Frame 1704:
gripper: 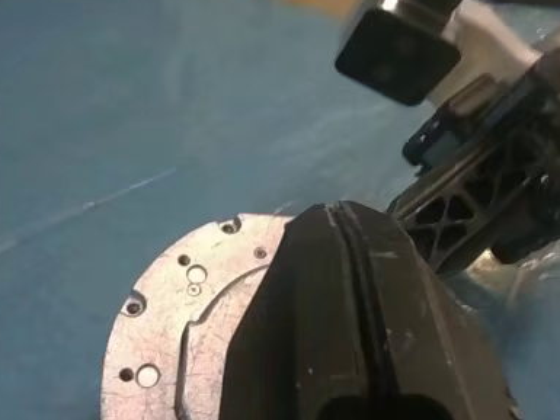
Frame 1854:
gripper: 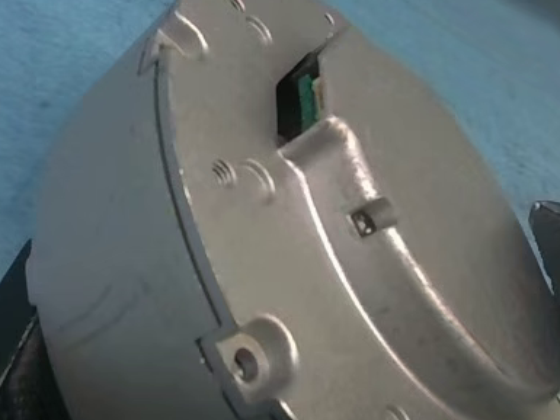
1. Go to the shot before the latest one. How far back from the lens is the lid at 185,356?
Roughly 5.4 inches from the viewpoint.
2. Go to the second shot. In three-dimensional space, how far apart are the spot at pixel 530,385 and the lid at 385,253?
Roughly 1.1 inches in a straight line.
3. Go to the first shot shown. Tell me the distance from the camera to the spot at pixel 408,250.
3.1 inches from the camera.
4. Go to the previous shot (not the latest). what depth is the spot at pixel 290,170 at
The spot at pixel 290,170 sits about 12.7 inches away.
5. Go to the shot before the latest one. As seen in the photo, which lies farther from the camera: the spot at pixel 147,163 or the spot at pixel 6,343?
The spot at pixel 147,163 lies farther out.
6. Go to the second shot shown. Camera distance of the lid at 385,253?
About 2.8 inches.
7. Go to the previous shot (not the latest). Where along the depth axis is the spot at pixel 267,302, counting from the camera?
Around 3.0 inches.
